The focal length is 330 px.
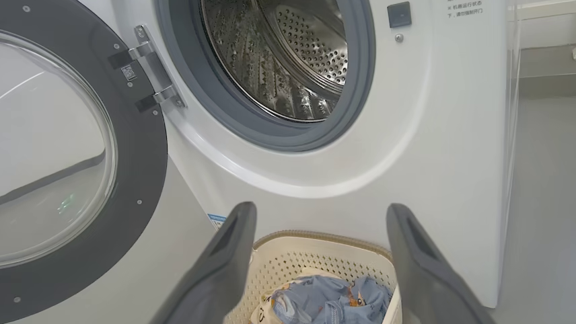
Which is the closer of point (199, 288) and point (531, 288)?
point (199, 288)

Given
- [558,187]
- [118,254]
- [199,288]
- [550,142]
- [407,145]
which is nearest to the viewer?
[199,288]

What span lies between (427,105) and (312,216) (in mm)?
287

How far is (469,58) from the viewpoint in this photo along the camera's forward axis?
30.7cm

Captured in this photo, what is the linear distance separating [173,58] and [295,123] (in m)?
0.214

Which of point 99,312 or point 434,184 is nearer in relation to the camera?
point 434,184

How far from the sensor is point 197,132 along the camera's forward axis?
62.4cm

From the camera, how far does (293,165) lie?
54.5 cm

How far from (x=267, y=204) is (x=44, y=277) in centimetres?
34.9

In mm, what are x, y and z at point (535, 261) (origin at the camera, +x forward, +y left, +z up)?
(540, -437, -175)

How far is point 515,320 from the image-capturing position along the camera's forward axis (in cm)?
46.9

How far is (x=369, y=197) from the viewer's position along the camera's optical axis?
18.60 inches

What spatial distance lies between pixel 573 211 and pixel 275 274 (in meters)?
0.598

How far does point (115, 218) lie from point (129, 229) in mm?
31

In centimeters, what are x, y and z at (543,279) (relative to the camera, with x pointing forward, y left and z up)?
(50.8, -42.8, -19.6)

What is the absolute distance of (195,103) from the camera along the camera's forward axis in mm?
586

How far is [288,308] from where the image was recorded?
518 mm

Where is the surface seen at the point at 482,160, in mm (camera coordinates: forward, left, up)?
(353, -215, 3)

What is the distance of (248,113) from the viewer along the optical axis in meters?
0.577

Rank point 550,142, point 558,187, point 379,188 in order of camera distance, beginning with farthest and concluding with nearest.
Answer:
point 550,142
point 558,187
point 379,188

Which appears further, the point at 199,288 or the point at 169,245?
the point at 169,245

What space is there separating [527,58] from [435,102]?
0.933m

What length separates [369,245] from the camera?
0.523m
